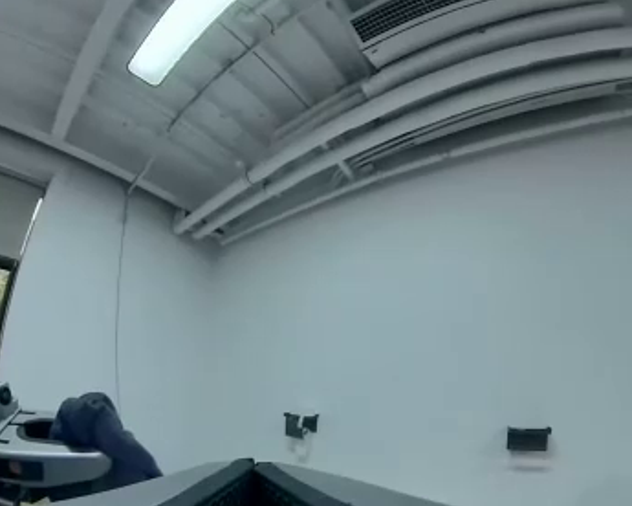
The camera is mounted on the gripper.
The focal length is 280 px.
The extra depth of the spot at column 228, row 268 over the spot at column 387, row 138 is 81 cm.
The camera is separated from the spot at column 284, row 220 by 220 cm.
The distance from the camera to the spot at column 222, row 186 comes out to 229 cm.
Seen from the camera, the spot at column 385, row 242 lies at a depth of 165 cm.
